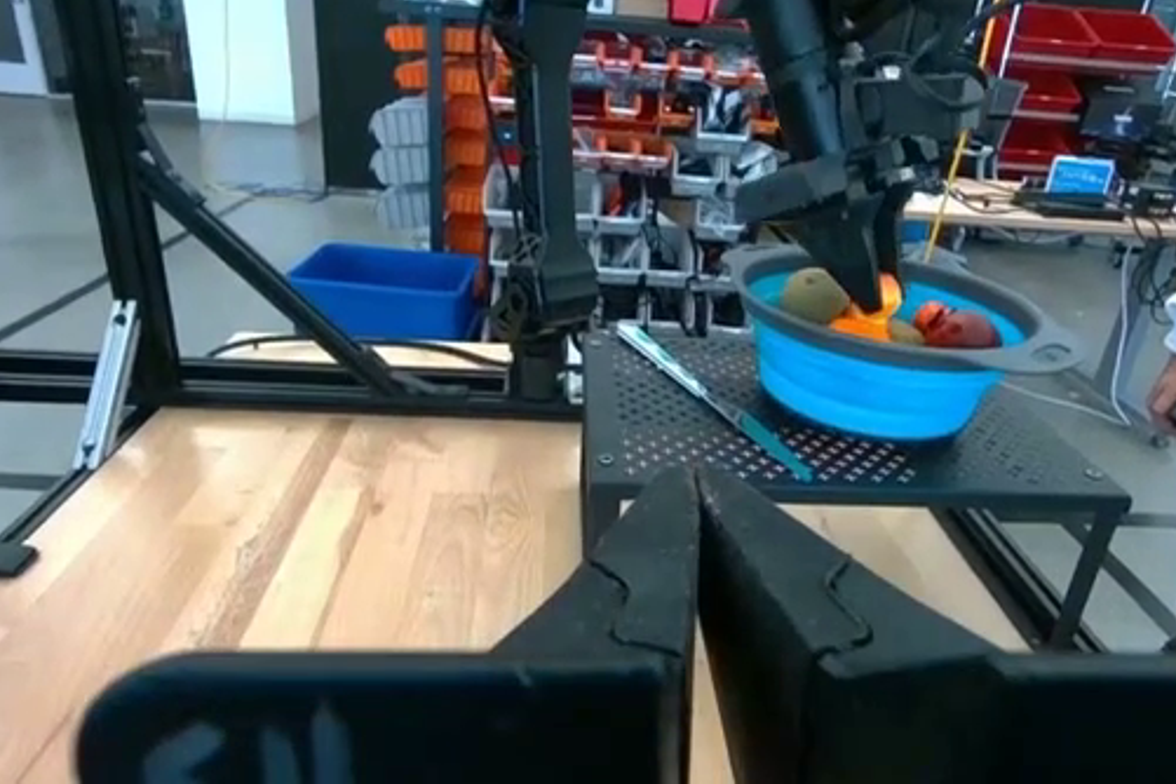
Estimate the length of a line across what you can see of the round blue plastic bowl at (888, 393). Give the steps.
True size ~ 16.8 cm
Opposite edges: (755, 334), (1056, 370)
Apparent size = sqrt((1056 - 755)**2 + (370 - 334)**2) = 303 px
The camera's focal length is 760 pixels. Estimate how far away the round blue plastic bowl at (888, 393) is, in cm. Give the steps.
Depth = focal length * true size / apparent size = 760 * 16.8 / 303 = 42.1 cm
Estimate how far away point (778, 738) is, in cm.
6.7
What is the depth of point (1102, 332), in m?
3.427
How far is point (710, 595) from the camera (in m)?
0.087
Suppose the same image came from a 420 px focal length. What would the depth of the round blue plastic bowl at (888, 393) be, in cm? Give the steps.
Depth = focal length * true size / apparent size = 420 * 16.8 / 303 = 23.3 cm
